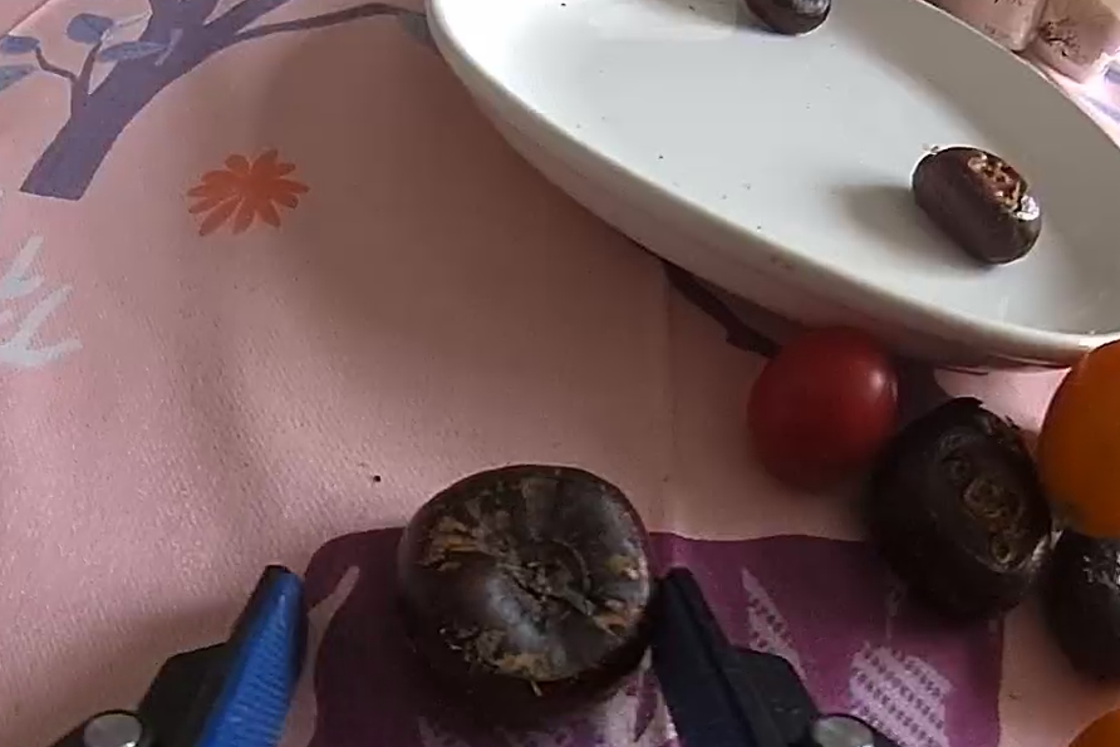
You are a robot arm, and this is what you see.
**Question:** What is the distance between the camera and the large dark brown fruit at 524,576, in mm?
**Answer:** 107 mm.

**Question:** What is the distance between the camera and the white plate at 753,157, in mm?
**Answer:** 207 mm.

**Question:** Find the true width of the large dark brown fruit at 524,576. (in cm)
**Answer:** 3.7 cm.

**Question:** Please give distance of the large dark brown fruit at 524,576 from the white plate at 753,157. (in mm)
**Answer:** 157 mm.

